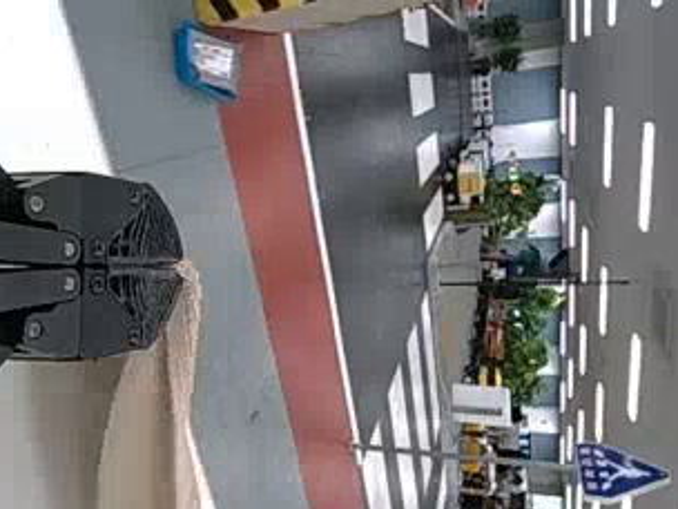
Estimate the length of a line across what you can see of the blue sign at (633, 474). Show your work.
Physical size: about 50.4 cm
Edge pixels: (580, 474), (667, 474)
Size in pixels = 667 - 580 = 87 px
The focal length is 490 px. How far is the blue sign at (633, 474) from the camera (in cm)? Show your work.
Distance = focal length * physical size / size in pixels = 490 * 50.4 / 87 = 283.9 cm
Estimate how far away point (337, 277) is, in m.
3.405
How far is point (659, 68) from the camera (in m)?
5.053
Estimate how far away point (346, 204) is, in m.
3.640
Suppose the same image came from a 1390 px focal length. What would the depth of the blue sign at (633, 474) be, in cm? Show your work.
Distance = focal length * physical size / size in pixels = 1390 * 50.4 / 87 = 805.2 cm
